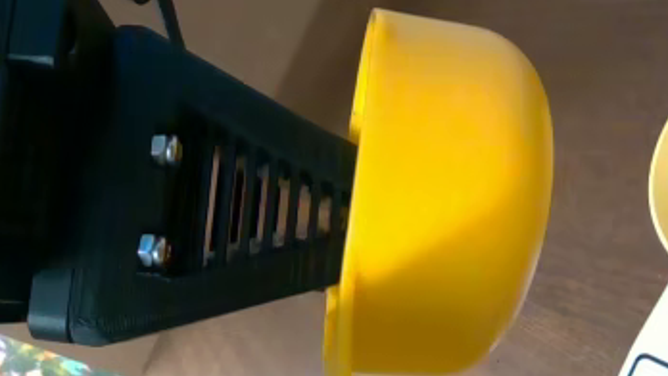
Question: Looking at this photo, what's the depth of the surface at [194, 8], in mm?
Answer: 898 mm.

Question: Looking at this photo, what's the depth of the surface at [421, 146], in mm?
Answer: 96 mm.

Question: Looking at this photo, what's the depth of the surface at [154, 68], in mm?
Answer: 126 mm.

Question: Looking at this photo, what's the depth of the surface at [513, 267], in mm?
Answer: 99 mm.

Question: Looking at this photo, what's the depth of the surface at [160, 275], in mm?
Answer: 122 mm.

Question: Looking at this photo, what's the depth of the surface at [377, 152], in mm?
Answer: 95 mm.

